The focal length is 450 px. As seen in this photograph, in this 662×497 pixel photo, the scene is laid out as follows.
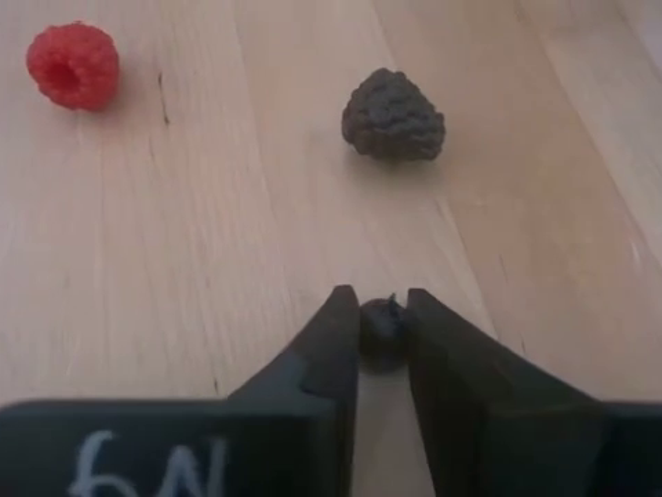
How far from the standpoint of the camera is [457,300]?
99 millimetres

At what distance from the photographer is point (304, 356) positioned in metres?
0.073

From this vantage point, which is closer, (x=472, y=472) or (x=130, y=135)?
(x=472, y=472)

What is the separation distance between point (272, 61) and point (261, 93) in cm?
1.2

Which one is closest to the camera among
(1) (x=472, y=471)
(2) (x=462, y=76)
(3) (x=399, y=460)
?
(1) (x=472, y=471)

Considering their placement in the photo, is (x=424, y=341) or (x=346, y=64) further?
(x=346, y=64)

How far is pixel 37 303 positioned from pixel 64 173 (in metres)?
0.035

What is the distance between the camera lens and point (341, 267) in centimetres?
10.3

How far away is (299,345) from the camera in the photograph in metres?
0.077

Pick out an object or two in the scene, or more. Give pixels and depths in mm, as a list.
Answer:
- raspberry (72, 65): 118 mm
- bumpy blackberry (395, 118): 105 mm
- tiny dark berry (378, 329): 95 mm

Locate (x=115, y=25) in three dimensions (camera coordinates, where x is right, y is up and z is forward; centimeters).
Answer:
(-6.6, 6.9, 13.8)

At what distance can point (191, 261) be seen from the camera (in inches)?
4.24

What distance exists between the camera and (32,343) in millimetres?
104

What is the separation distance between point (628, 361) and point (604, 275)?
0.019 meters

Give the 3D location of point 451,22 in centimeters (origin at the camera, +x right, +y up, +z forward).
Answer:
(3.5, 6.6, 12.9)

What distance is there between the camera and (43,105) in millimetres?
128

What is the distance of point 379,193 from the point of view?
10.9 centimetres

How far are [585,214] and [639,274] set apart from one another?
0.018m
